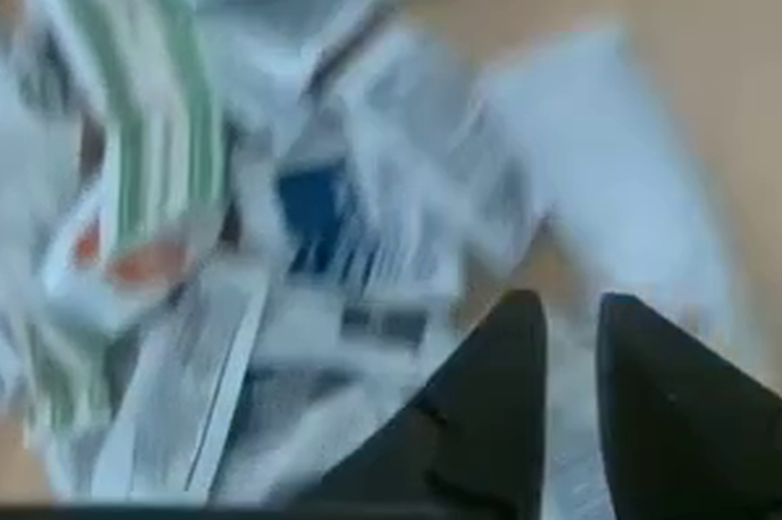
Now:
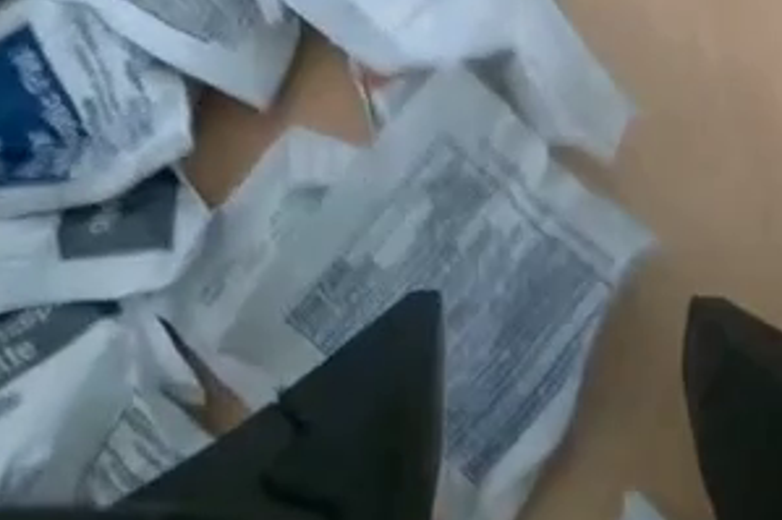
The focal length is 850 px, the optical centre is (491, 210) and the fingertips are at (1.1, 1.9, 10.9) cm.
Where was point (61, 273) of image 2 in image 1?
[339, 345]
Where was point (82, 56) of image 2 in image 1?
[383, 194]
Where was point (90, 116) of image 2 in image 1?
[380, 243]
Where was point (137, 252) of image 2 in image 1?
[395, 345]
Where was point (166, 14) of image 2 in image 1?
[457, 183]
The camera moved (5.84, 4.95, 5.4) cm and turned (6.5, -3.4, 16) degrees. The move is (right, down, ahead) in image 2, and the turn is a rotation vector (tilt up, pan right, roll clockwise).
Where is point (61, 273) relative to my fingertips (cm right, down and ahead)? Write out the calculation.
Match in image 1: (339, 345)
Lens distortion: small
With the camera's turn undone = (339, 345) rotated by (-6.5, 3.4, -16) degrees = (444, 474)
Parallax in x = 444 - 61 = 383 px
Pixels from centre = 444 - 491 = -47 px
Depth = (focal length × move right - pixels from centre × move ahead) / parallax = (850 × 5.84 - (-47) × 5.4) / 383 = (4964 - (-253.8)) / 383 = 5217.8 / 383 = 13.6 cm
Right of the camera = (x - centre x) × depth / focal length = (61 - 491) × 13.6 / 850 = -6.9 cm
Down from the camera = (y - centre y) × depth / focal length = (273 - 210) × 13.6 / 850 = 1.0 cm
From the fingertips = (right, down, depth) - fingertips = (-6.9, 1.0, 13.6) - (1.1, 1.9, 10.9) = (-8.0, -0.9, 2.7) cm
If I closed now, would that point be between the fingertips? no
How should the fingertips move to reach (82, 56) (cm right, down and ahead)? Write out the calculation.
Match in image 1: (383, 194)
Lens distortion: small
With the camera's turn undone = (383, 194) rotated by (-6.5, 3.4, -16) degrees = (446, 313)
Parallax in x = 446 - 82 = 364 px
Pixels from centre = 446 - 491 = -45 px
Depth = (focal length × move right - pixels from centre × move ahead) / parallax = (850 × 5.84 - (-45) × 5.4) / 364 = (4964 - (-243)) / 364 = 5207 / 364 = 14.3 cm
Right of the camera = (x - centre x) × depth / focal length = (82 - 491) × 14.3 / 850 = -6.9 cm
Down from the camera = (y - centre y) × depth / focal length = (56 - 210) × 14.3 / 850 = -2.6 cm
From the fingertips = (right, down, depth) - fingertips = (-6.9, -2.6, 14.3) - (1.1, 1.9, 10.9) = (-8.0, -4.5, 3.4) cm
If I closed now, would that point be between the fingertips? no
